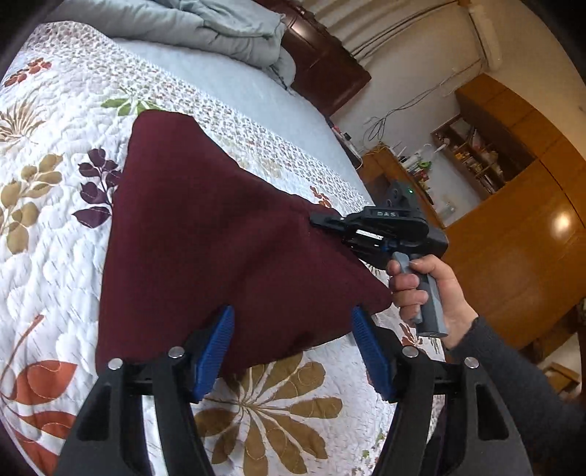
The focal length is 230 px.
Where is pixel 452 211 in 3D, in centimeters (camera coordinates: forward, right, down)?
(196.3, 173.8, -40.8)

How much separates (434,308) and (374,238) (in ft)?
0.41

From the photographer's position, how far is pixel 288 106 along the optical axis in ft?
2.72

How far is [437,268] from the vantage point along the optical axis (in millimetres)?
243

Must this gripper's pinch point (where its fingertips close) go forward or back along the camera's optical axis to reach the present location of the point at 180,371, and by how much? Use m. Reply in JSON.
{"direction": "back", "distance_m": 0.067}

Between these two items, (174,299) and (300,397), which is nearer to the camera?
(174,299)

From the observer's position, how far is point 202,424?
0.10 meters

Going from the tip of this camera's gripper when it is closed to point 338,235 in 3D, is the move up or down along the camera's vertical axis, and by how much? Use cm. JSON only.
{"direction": "up", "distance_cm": 5.3}

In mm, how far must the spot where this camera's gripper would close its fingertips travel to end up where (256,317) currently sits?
36

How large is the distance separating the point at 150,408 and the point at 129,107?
0.32m

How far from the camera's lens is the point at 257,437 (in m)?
0.11

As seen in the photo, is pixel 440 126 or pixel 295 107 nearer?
pixel 295 107

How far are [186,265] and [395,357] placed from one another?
0.407 feet

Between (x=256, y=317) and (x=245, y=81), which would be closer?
(x=256, y=317)

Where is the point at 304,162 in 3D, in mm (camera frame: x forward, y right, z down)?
(522, 30, -213)

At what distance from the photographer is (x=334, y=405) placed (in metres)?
0.17

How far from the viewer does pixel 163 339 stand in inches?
4.06

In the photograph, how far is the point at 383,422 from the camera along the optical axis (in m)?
0.21

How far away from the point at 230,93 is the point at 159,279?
56.8cm

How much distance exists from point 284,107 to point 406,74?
1.73 metres

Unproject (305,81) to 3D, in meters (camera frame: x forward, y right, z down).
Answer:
(1.377, 0.103, -1.291)

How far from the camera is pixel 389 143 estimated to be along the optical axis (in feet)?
7.02

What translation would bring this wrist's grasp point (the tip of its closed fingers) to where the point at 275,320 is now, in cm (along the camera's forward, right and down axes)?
(3.1, -1.2, 1.9)

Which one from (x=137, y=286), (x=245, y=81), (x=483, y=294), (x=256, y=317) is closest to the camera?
(x=137, y=286)

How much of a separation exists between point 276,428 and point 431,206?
2.01 metres

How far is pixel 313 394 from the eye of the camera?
168 millimetres

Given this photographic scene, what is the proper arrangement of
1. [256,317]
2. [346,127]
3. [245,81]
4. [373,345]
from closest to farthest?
1. [373,345]
2. [256,317]
3. [245,81]
4. [346,127]
